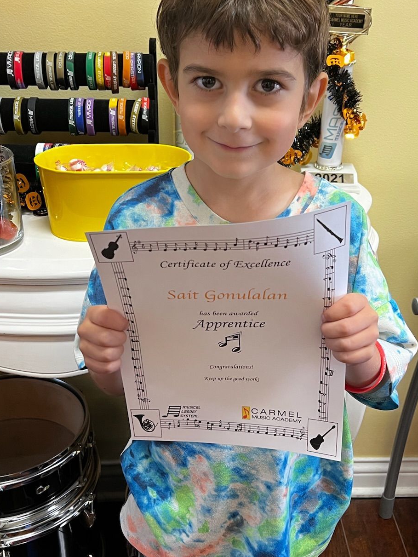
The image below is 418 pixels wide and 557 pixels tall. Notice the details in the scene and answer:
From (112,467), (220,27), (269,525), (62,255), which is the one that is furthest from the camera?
(112,467)

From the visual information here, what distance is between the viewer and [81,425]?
1321 millimetres

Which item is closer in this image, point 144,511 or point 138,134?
point 144,511

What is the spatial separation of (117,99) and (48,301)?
1.31ft

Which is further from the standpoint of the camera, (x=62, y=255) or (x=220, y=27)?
(x=62, y=255)

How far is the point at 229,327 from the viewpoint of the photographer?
28.0 inches

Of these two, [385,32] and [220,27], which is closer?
[220,27]

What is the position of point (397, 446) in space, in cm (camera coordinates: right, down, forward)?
(44, 39, 150)

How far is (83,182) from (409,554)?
3.74 feet

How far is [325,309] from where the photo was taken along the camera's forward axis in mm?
688

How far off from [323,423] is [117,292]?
11.0 inches

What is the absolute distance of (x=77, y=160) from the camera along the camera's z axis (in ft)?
3.78

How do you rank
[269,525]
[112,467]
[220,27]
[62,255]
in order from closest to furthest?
1. [220,27]
2. [269,525]
3. [62,255]
4. [112,467]

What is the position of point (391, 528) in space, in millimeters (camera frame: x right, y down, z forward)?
(450, 616, 1582)

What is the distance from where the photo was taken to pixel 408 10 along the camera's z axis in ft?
4.04

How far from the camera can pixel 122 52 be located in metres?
1.19

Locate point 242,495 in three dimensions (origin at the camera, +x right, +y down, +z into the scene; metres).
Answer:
(0.04, 0.28, 0.84)

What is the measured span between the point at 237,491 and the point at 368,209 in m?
0.64

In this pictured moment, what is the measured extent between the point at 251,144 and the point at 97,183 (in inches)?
17.4

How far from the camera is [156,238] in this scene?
655 mm

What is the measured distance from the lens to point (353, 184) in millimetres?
1279

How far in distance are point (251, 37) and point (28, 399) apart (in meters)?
1.05

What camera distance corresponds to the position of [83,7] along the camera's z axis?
1213 millimetres
